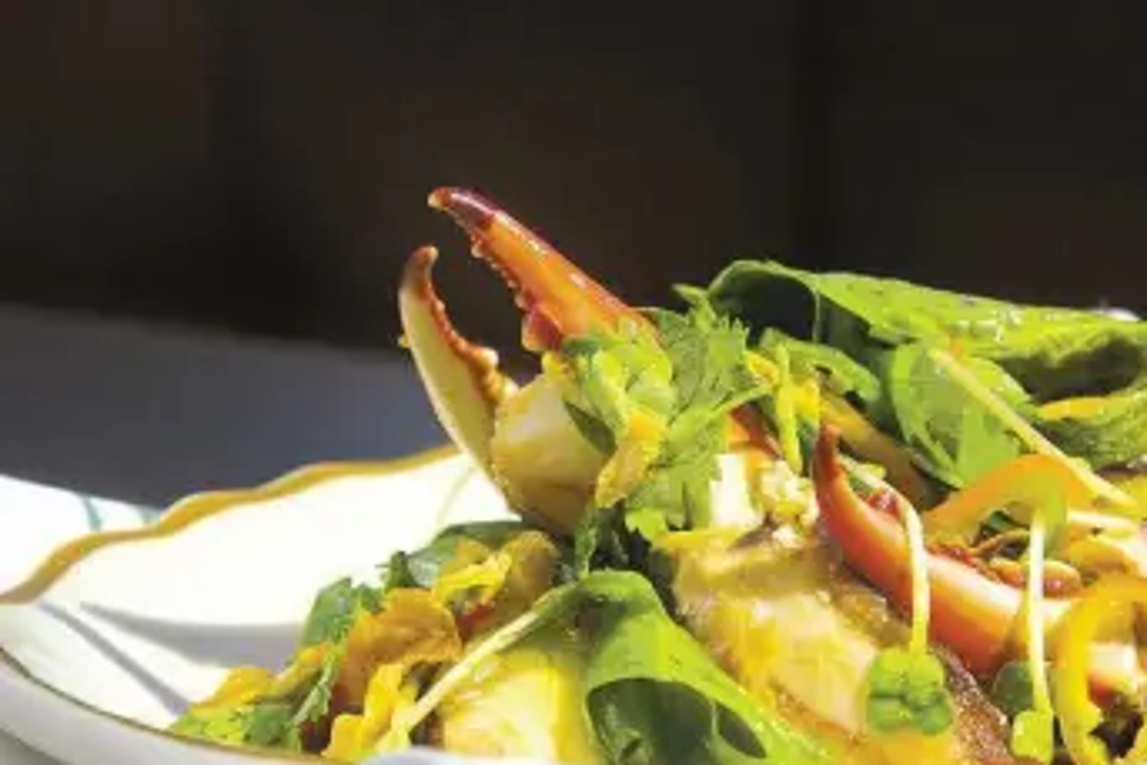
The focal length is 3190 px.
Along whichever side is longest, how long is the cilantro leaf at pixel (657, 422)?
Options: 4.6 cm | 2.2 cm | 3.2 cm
4.6 cm
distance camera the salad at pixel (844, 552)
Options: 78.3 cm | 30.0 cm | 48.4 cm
48.4 cm
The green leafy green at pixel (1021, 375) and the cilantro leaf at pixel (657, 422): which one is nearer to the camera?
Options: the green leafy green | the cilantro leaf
the cilantro leaf
